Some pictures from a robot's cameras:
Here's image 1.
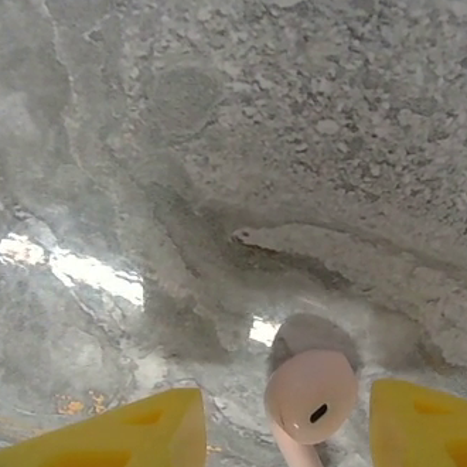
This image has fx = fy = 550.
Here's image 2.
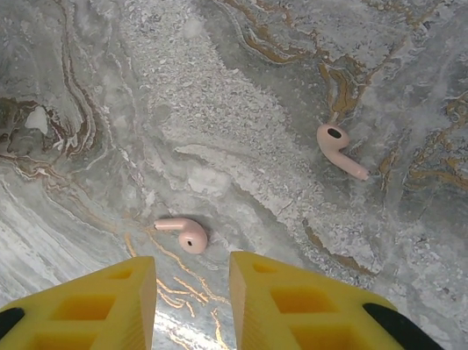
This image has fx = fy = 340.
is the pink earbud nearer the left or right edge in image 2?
right
